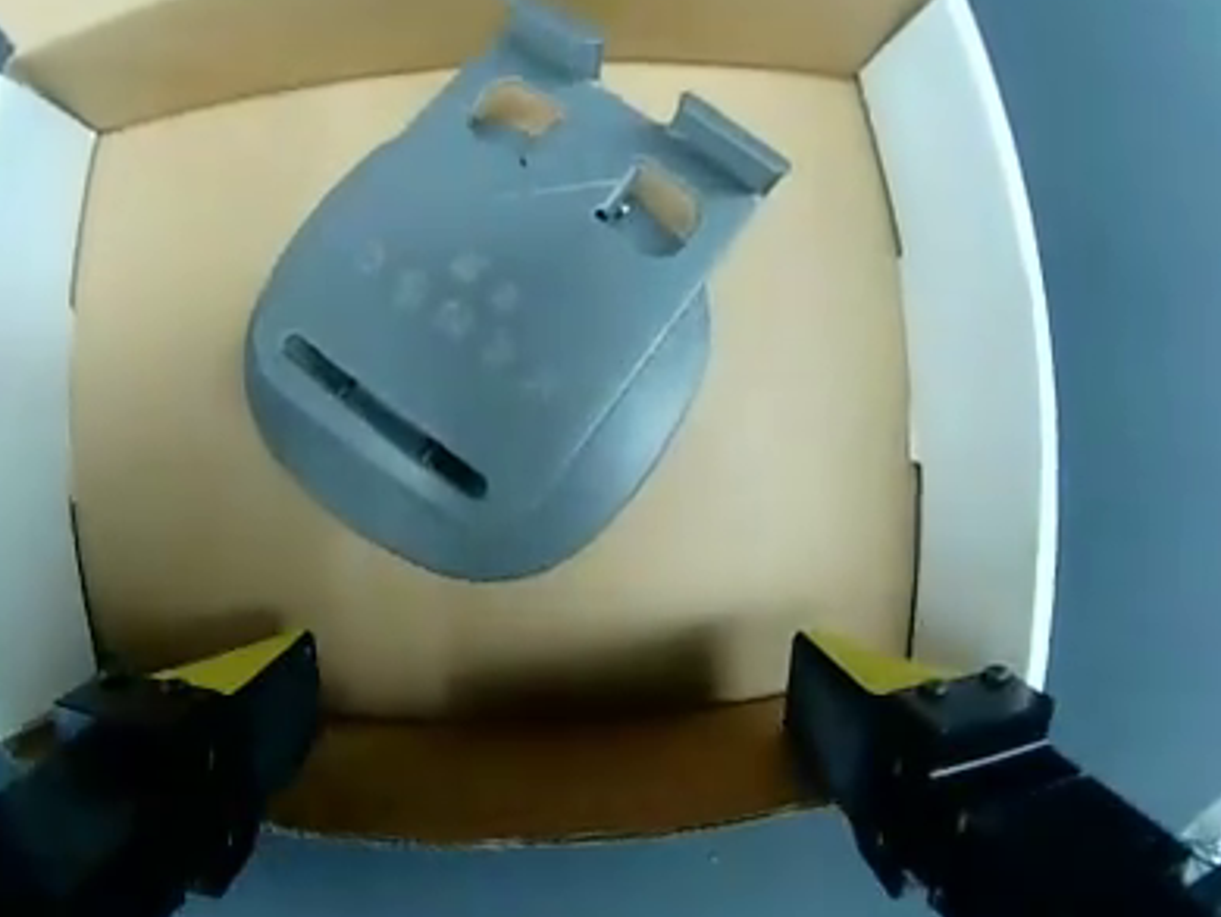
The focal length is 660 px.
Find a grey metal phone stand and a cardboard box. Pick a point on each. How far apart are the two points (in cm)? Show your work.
Grey metal phone stand: at (477, 348), depth ≈ 11.2 cm
Cardboard box: at (17, 430), depth ≈ 10.8 cm
Gap across the image ≈ 10.4 cm
Depth gap = 11.2 − 10.8 = 0.4 cm
Total distance = √(gap across the image² + depth gap²) = √(10.4² + 0.4²) = 10.4 cm
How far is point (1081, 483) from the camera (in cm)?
13.1
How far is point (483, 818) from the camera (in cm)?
9.4
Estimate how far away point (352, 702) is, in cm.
12.6
